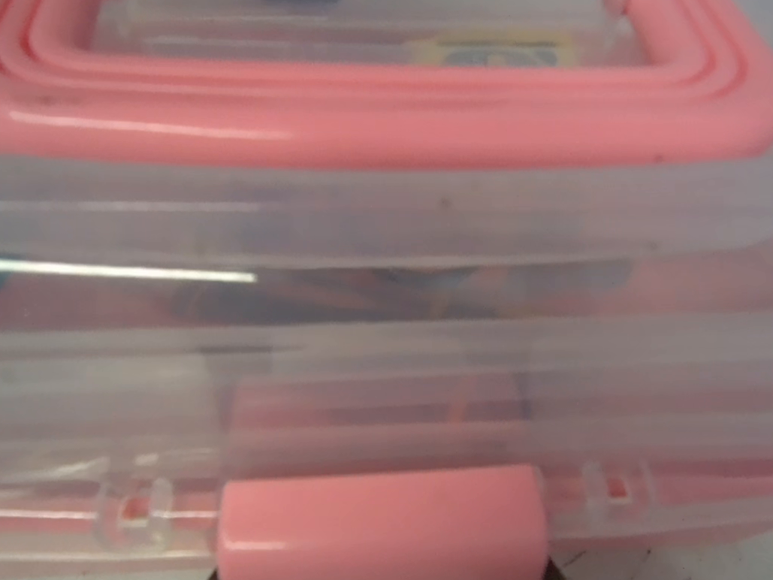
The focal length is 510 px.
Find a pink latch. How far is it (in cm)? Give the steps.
Pixel: (309, 533)
Endpoints: (218, 572), (547, 553)
Apparent size = sqrt((547 - 218)^2 + (572 - 553)^2) = 330 px
True size: about 4.4 cm
Distance from the camera = focal length * true size / apparent size = 510 * 4.4 / 330 = 6.8 cm
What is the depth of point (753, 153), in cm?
6.4
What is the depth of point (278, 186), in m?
0.065
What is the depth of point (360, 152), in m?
0.060
